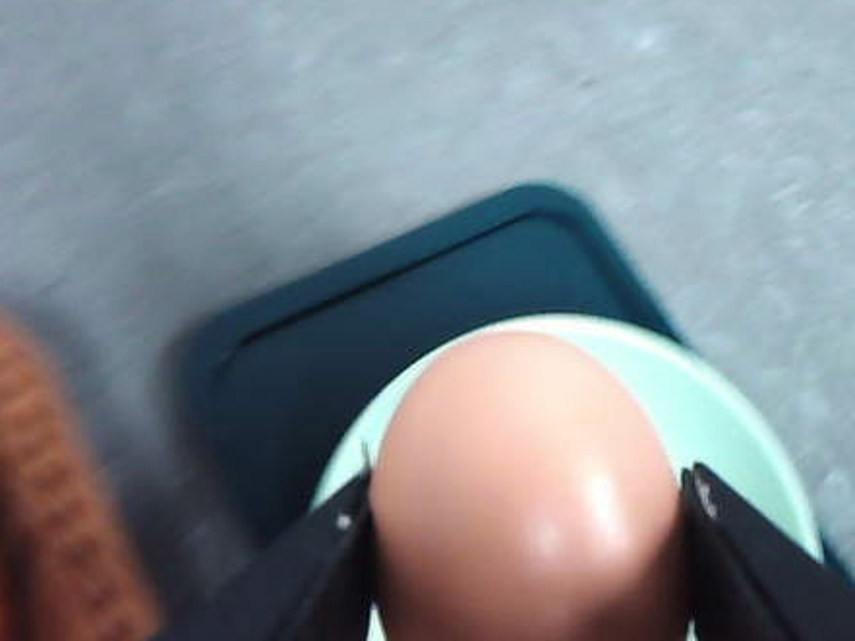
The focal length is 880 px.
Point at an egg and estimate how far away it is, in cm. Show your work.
Position in the image: (525, 488)
Opposite edges: (378, 552), (681, 531)
Span in the image = √((681 − 378)² + (552 − 531)²) = 304 px
Physical span ≈ 3.7 cm
Distance from the camera = focal length × physical span / span in the image = 880 × 3.7 / 304 = 10.7 cm
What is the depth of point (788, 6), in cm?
44.3
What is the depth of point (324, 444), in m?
0.293
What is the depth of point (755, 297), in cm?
35.7
